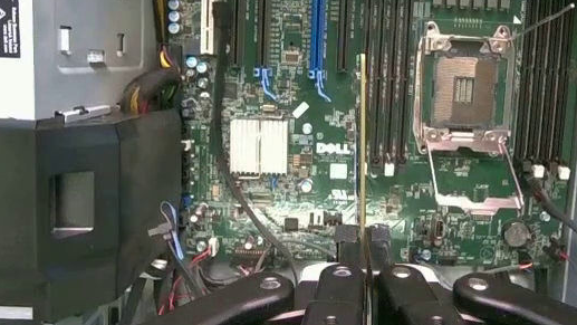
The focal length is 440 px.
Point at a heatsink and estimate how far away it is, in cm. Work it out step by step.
Position in the image: (258, 140)
Edges: (230, 146), (287, 146)
Size in the image = 287 − 230 = 57 px
Real size ≈ 4.4 cm
Distance = focal length × real size / size in the image = 440 × 4.4 / 57 = 34.0 cm
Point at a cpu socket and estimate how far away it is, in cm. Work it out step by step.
Position in the image: (463, 73)
Edges: (461, 146), (466, 35)
Size in the image = √((466 − 461)² + (146 − 35)²) = 111 px
Real size ≈ 8.5 cm
Distance = focal length × real size / size in the image = 440 × 8.5 / 111 = 33.7 cm
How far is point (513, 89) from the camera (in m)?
0.344
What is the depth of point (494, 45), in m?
0.337
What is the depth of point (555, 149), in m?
0.345
